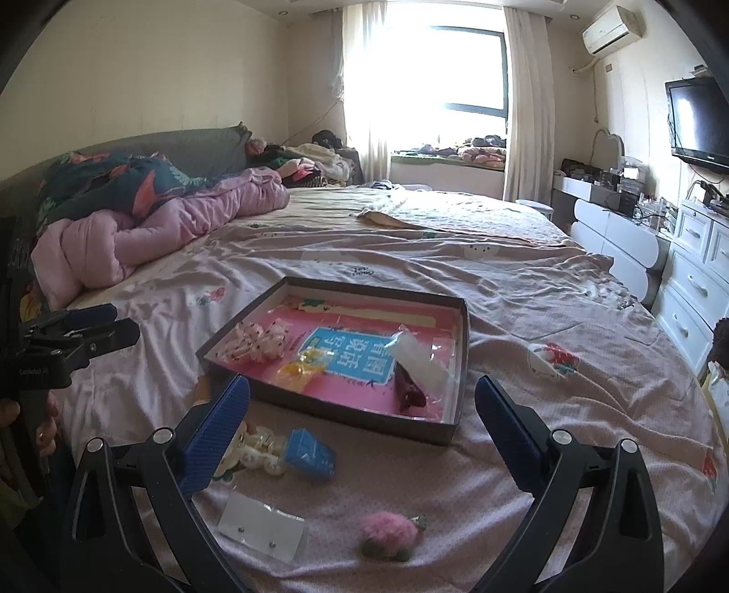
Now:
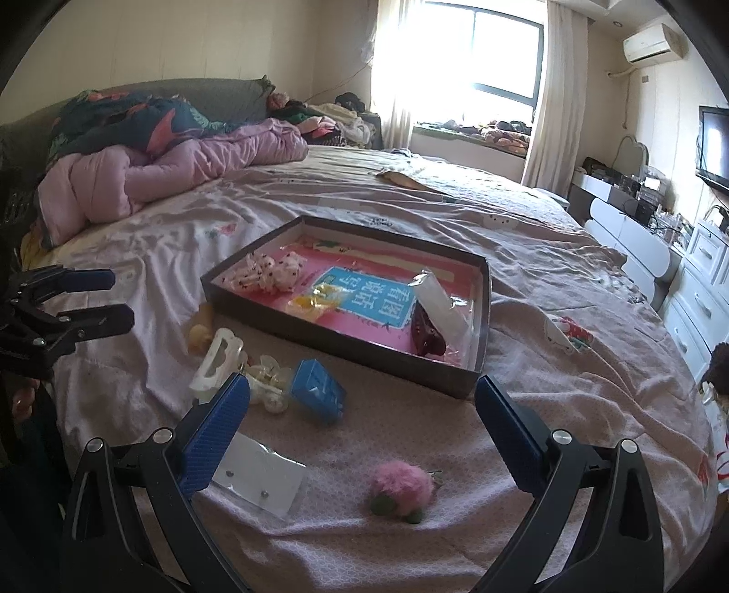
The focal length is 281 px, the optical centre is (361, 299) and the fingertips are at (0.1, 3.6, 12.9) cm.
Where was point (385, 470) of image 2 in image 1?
[371, 521]
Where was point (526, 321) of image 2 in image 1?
[508, 357]
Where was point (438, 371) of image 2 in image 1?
[418, 427]
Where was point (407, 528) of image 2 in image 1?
[395, 566]
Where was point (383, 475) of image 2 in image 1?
[369, 524]
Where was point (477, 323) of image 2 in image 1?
[458, 368]
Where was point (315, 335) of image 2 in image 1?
[303, 403]
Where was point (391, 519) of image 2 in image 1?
[380, 559]
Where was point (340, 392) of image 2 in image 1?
[330, 454]
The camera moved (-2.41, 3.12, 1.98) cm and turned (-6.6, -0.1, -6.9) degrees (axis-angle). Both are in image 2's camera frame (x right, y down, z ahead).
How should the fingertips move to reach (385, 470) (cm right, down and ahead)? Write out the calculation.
Match in image 1: (371, 521)
Lens distortion: too large to triangulate
Depth ≈ 14.1 cm
Right of the camera ≈ 1.4 cm
Down from the camera ≈ 10.0 cm
From the fingertips = (right, down, depth) − fingertips = (1.4, 10.0, 14.1) − (0.1, 3.6, 12.9) = (1.3, 6.4, 1.2) cm
Between the fingers? no
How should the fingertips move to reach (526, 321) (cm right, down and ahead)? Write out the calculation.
Match in image 1: (508, 357)
Lens distortion: too large to triangulate
Depth ≈ 29.7 cm
Right of the camera ≈ 19.9 cm
Down from the camera ≈ 2.7 cm
From the fingertips = (right, down, depth) − fingertips = (19.9, 2.7, 29.7) − (0.1, 3.6, 12.9) = (19.8, -0.9, 16.8) cm
Between the fingers? no
